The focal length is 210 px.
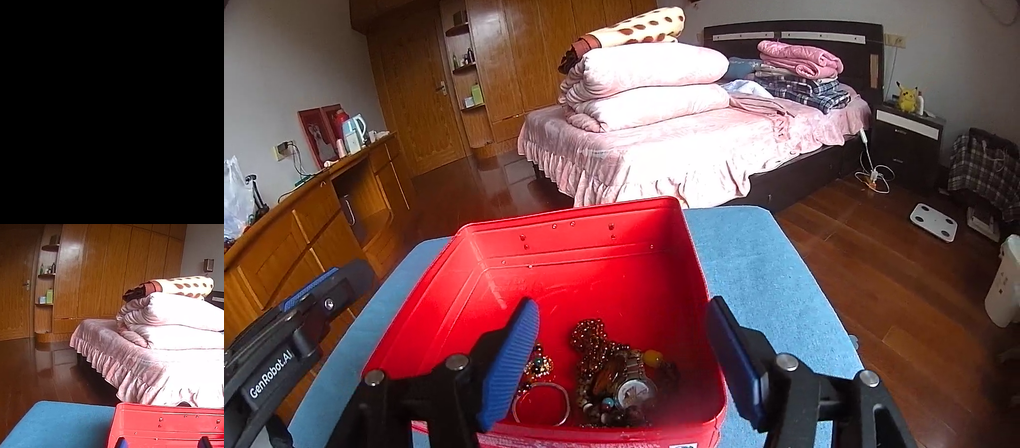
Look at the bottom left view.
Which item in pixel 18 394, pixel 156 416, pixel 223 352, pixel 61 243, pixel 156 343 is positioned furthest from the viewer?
pixel 61 243

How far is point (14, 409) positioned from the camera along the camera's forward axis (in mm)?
1385

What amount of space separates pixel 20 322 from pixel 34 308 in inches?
14.50

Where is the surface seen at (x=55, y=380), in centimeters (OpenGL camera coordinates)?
(-55.9, -40.1, -196.0)

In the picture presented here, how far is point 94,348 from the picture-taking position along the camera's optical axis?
1.733 m

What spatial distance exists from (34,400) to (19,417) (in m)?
0.270

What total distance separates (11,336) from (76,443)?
3.699 meters

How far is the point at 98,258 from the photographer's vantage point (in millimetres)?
3330

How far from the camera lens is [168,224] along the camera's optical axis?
357.2cm

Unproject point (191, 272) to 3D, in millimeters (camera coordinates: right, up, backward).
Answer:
(1380, 1242, -3582)

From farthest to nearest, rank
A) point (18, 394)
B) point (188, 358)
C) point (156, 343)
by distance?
point (18, 394) → point (156, 343) → point (188, 358)

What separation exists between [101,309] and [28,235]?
2039mm

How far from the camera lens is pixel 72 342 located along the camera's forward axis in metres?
2.456

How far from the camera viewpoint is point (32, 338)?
3.725 metres

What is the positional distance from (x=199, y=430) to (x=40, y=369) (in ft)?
6.995

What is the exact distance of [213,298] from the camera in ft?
9.997

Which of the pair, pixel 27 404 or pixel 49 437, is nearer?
pixel 49 437

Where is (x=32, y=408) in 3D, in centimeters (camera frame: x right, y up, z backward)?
(-17.7, -14.3, -41.1)

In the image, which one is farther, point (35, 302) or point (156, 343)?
point (35, 302)

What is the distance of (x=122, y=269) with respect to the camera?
351.2cm

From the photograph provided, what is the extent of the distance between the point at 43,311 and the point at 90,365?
1.760m

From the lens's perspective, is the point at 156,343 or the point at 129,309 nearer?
the point at 156,343

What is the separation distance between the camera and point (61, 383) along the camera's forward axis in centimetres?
189.2
